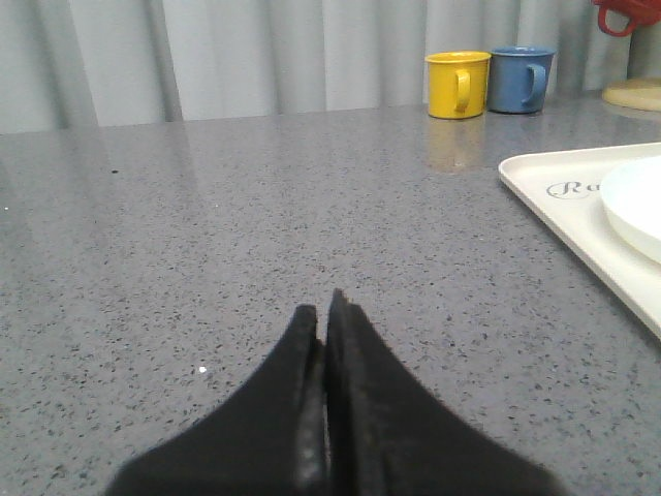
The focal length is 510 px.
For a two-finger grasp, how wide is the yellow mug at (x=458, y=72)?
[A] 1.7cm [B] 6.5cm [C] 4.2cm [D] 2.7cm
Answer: [B] 6.5cm
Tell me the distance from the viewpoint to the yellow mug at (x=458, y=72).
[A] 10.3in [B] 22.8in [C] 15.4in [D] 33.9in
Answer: [B] 22.8in
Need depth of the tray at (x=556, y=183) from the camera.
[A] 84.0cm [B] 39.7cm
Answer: [B] 39.7cm
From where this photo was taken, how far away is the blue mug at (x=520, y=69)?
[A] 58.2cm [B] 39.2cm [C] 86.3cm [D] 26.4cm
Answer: [A] 58.2cm
